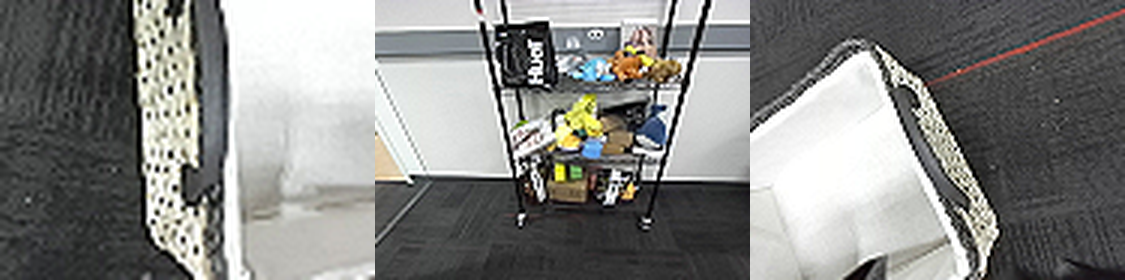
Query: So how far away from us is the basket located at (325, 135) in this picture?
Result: Depth: 43.6 cm.
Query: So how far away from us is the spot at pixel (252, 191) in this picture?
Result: Depth: 40.6 cm.
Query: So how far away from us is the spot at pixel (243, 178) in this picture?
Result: Depth: 40.4 cm.
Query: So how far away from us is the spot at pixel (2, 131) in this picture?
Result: Depth: 34.7 cm.
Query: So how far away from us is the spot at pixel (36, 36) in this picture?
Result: Depth: 35.8 cm.
